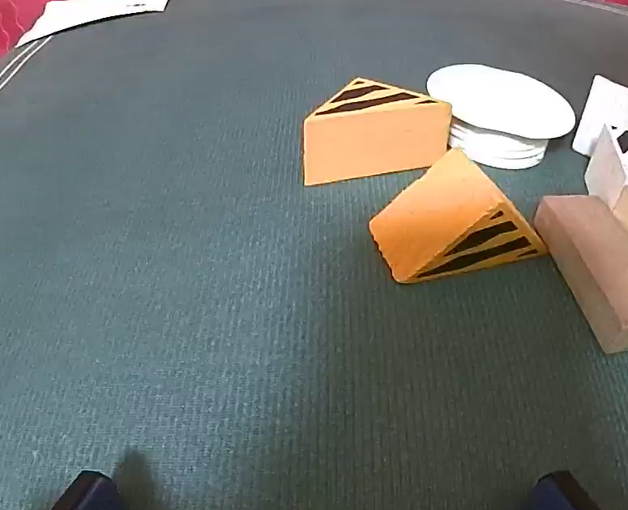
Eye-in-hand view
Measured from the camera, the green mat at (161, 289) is 153mm away.
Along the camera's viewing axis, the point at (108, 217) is 182mm out.
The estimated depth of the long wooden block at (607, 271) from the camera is 136mm.
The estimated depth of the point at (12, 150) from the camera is 233mm.
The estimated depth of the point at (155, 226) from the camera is 176mm.
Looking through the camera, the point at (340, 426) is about 118mm away.
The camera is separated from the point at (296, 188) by 189mm.
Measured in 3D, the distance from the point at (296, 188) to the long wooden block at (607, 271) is 114mm.
